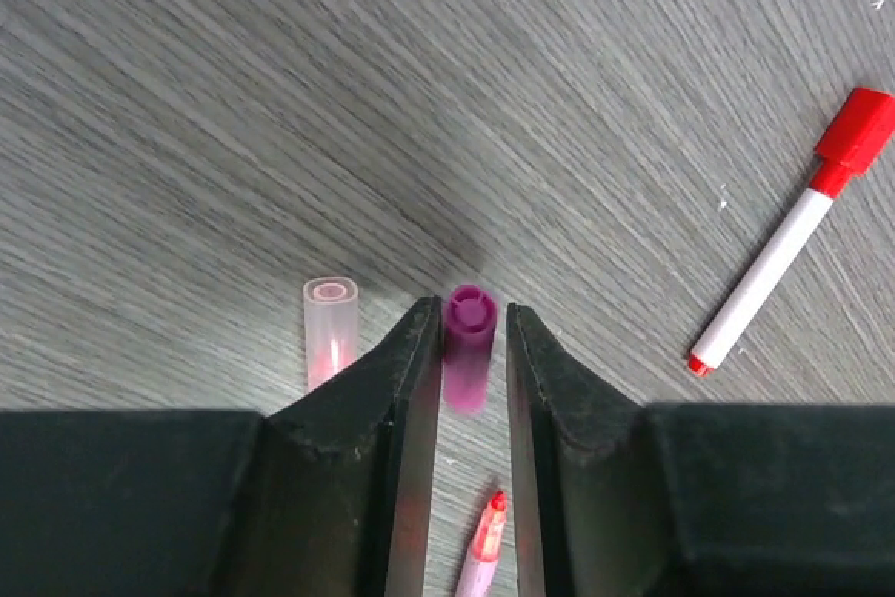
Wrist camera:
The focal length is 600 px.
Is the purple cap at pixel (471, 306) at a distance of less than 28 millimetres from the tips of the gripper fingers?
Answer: Yes.
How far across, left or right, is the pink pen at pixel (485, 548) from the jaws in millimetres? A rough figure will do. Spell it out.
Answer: Four millimetres to the right.
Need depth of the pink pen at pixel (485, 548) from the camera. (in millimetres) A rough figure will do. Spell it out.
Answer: Two hundred two millimetres.
